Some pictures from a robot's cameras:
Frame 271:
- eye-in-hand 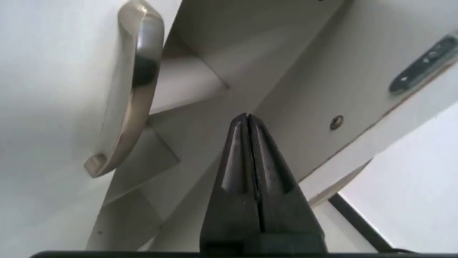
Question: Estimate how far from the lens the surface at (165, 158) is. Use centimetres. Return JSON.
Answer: {"value_cm": 54.9}

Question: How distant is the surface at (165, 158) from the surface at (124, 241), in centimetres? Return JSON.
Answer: {"value_cm": 24.1}

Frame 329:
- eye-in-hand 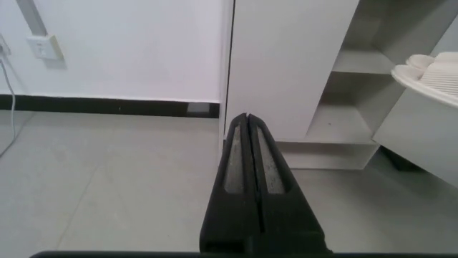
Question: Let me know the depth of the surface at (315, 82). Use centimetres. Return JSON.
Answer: {"value_cm": 57.2}

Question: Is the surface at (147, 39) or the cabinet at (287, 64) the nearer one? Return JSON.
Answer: {"value": "cabinet at (287, 64)"}

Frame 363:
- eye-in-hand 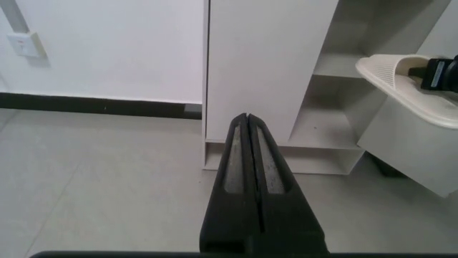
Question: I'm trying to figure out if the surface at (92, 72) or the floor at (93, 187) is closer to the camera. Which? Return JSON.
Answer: {"value": "floor at (93, 187)"}

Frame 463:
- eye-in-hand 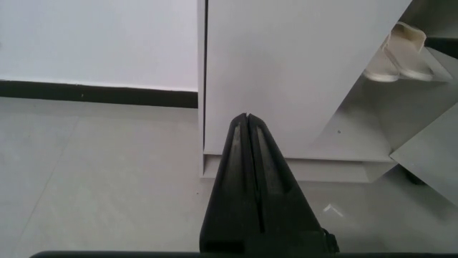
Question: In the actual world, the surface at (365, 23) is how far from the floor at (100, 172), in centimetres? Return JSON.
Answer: {"value_cm": 66.3}

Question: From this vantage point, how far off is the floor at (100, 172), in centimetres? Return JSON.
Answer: {"value_cm": 62.5}

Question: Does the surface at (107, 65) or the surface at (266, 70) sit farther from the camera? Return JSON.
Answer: {"value": "surface at (107, 65)"}

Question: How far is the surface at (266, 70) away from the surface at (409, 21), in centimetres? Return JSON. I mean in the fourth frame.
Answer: {"value_cm": 45.1}

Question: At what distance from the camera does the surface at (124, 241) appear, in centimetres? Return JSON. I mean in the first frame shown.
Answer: {"value_cm": 57.9}

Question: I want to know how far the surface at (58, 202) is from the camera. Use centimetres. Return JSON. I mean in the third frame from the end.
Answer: {"value_cm": 64.9}

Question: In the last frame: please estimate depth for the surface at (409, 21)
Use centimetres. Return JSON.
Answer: {"value_cm": 54.1}

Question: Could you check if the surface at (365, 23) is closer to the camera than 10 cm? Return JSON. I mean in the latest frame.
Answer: {"value": false}

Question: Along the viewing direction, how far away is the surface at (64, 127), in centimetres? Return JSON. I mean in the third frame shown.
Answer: {"value_cm": 83.4}

